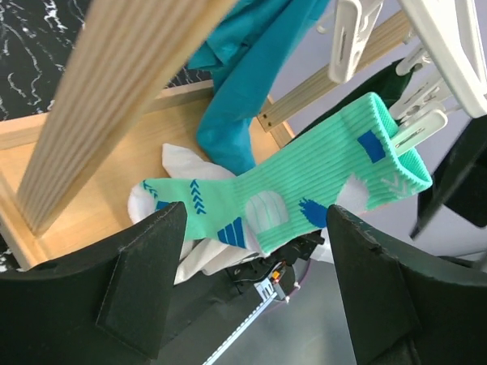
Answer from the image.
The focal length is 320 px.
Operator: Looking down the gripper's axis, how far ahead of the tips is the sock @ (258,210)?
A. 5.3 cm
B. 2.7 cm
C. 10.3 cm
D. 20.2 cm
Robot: C
